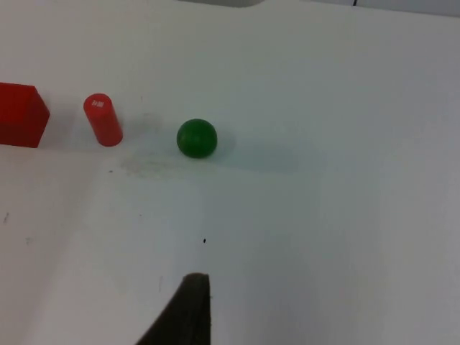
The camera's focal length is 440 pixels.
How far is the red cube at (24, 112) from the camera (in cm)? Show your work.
Physical size ≈ 6.5 cm
Edges: (24, 85), (24, 146)
Size in pixels = 146 - 85 = 61 px
Depth = focal length * physical size / size in pixels = 440 * 6.5 / 61 = 46.9 cm
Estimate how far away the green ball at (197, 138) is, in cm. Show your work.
Physical size ≈ 4.1 cm
Edges: (197, 118), (197, 157)
Size in pixels = 157 - 118 = 39 px
Depth = focal length * physical size / size in pixels = 440 * 4.1 / 39 = 46.3 cm
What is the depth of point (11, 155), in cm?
48.3
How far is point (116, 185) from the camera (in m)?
0.469
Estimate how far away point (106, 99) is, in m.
0.448
